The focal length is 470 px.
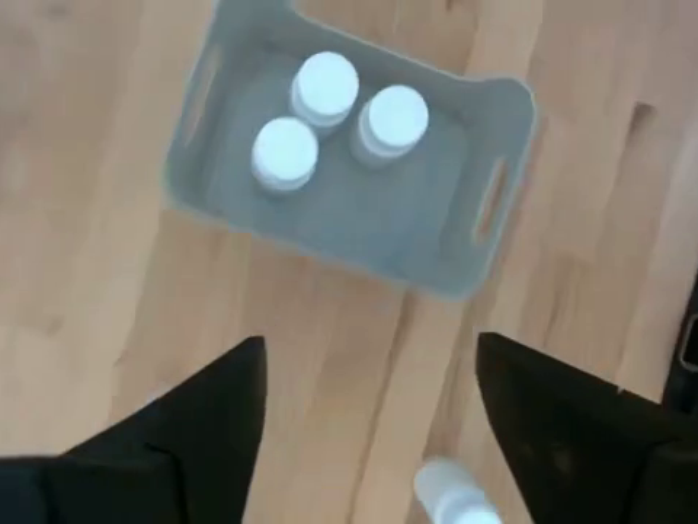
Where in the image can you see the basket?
(496, 205)

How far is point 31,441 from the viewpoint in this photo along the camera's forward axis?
317 millimetres

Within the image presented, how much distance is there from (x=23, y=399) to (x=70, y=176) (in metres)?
0.16

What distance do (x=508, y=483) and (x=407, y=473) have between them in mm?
84

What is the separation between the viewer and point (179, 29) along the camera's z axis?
1.072 ft

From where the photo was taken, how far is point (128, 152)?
1.059 feet

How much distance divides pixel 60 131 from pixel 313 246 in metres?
0.19

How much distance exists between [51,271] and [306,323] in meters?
0.18

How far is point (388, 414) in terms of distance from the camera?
0.36m

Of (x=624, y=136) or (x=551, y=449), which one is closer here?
(x=551, y=449)

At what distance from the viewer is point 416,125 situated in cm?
28.0

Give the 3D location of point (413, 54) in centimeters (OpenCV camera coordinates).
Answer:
(4.8, -15.5, 35.5)

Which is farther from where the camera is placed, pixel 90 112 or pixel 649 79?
pixel 649 79

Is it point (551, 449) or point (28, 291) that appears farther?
point (28, 291)

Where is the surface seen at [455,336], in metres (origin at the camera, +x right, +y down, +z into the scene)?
(0.082, 0.058, 0.367)

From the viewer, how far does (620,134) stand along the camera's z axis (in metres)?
0.39

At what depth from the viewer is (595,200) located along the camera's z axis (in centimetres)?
38.4

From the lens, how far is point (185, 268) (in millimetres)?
331
